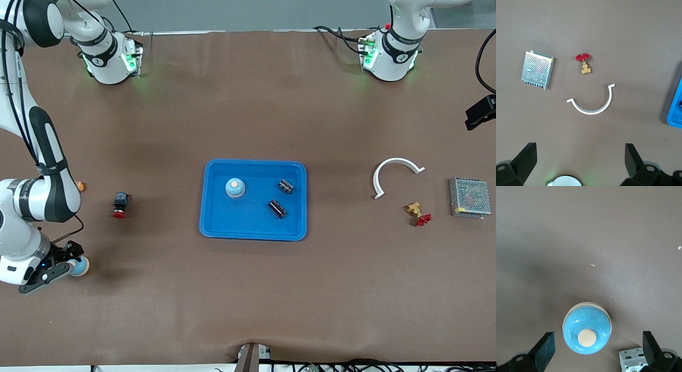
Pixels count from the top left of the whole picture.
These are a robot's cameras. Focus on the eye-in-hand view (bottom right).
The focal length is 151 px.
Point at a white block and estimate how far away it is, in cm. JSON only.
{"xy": [633, 358], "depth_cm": 18.7}
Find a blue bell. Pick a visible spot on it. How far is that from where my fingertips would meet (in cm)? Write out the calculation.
Where the fingertips would meet: at (598, 334), depth ≈ 16.4 cm
Blue bell: at (587, 327), depth ≈ 16.8 cm
Forward = object depth − fingertip depth = 16.8 − 16.4 = 0.4 cm
Right of the fingertips ≈ -1.3 cm
Down from the fingertips ≈ -0.6 cm
Total distance = √(forward² + right² + down²) = √(0.4² + (-1.3)² + (-0.6)²) = 1.5 cm
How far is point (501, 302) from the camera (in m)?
0.19
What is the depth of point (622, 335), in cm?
21.0
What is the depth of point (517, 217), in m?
0.19
